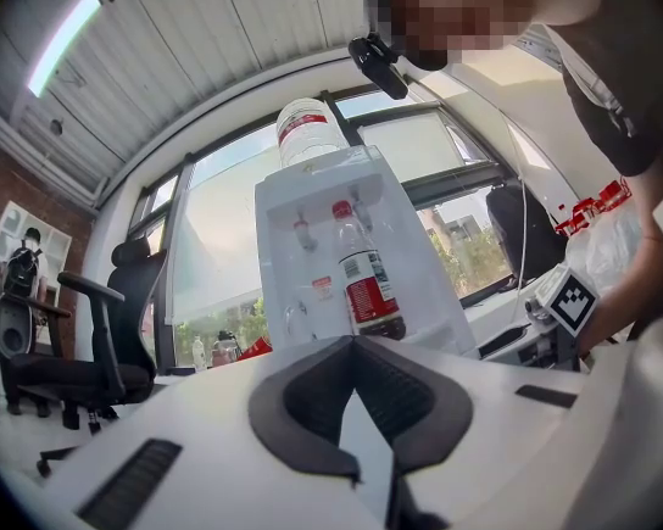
> Where along the depth axis is the dispenser located at (x=328, y=257), counting from the camera, in millimetres? Reply in plain English.
In this image, the depth of the dispenser located at (x=328, y=257) is roughly 311 mm.
> What distance is point (x=401, y=143) from the camera at, in millimetres? Reply in plain English.
Looking through the camera, point (x=401, y=143) is about 1072 mm away.
> Of point (x=235, y=102) and point (x=324, y=166), which one is farther from the camera? Reply in plain English.
Checking point (x=324, y=166) against point (x=235, y=102), the farther from the camera turns out to be point (x=235, y=102).
